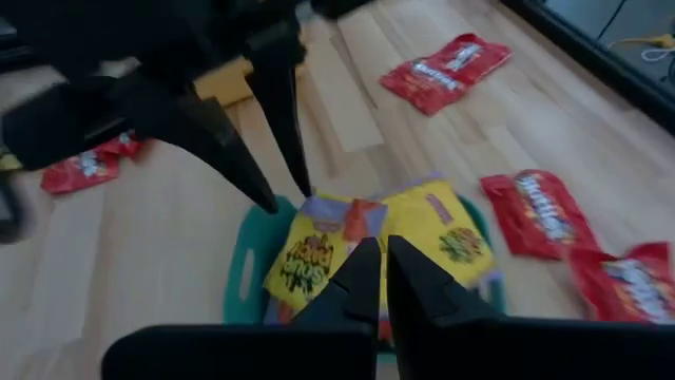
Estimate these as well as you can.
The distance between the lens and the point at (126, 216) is 0.307 m.
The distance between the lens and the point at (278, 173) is 0.323 m.
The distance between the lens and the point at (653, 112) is 0.327 m.
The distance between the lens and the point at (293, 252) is 0.221 m.
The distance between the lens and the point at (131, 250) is 0.286 m.
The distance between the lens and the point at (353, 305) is 0.063 m.
